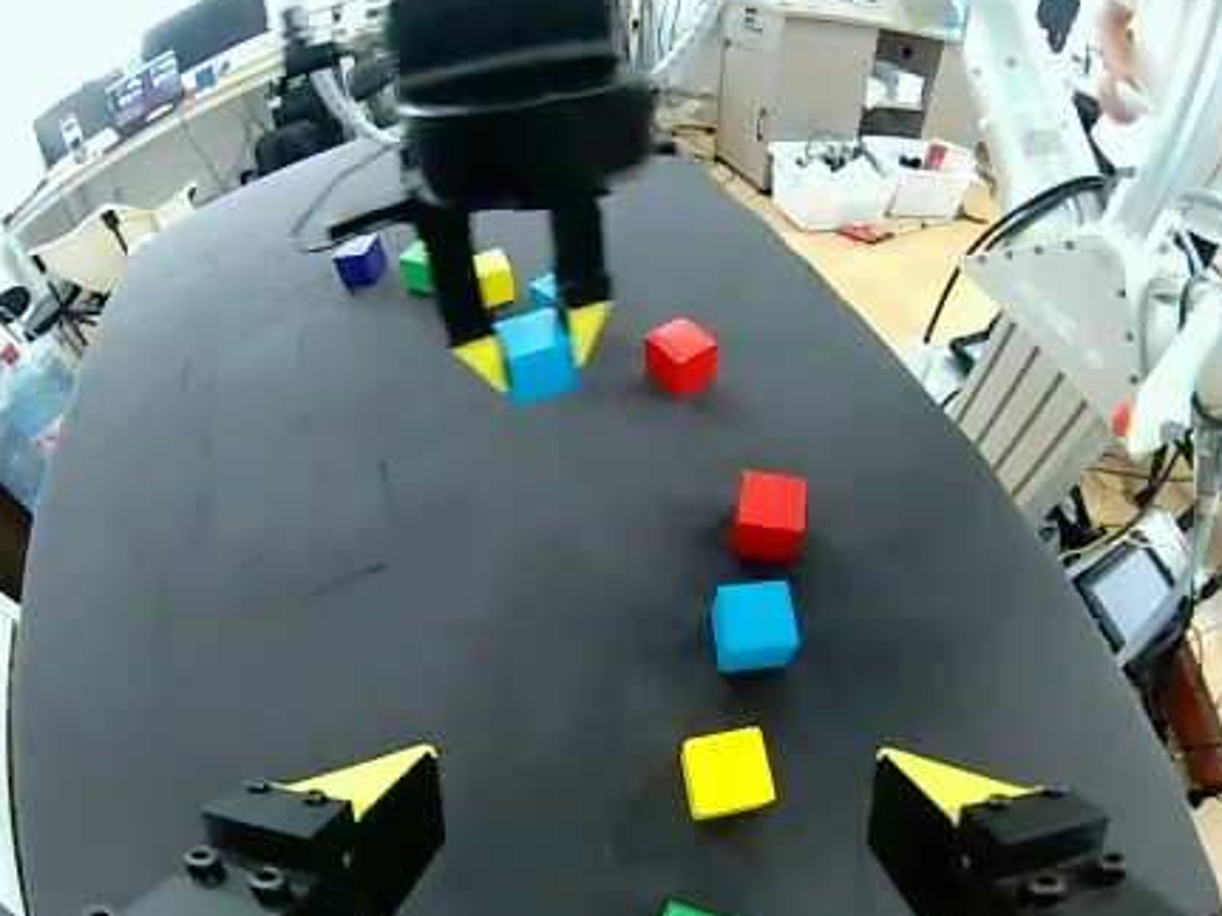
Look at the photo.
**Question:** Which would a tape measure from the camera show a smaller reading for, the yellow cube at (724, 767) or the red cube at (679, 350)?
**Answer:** the yellow cube

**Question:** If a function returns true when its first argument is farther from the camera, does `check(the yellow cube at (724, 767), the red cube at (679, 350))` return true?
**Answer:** no

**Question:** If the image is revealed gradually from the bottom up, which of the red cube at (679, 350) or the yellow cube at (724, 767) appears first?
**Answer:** the yellow cube

